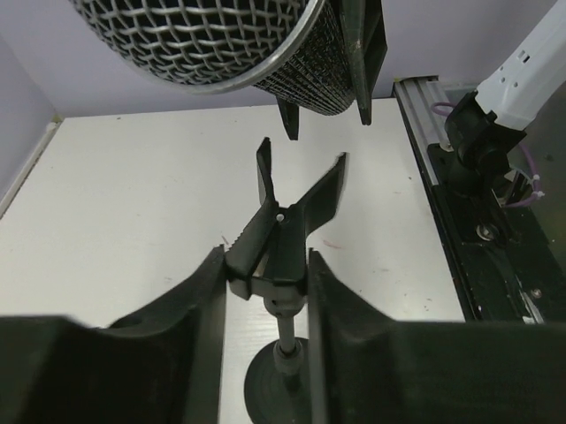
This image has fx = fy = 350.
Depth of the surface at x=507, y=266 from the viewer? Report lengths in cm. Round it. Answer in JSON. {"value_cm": 46}
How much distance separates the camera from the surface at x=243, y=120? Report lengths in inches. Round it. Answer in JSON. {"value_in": 27}
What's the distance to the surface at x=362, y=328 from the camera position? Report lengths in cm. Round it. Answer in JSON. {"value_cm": 7}
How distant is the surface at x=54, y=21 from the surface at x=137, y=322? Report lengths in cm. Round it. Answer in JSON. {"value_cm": 75}
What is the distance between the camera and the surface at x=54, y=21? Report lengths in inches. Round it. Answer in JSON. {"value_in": 24}
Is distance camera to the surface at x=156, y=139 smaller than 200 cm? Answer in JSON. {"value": true}
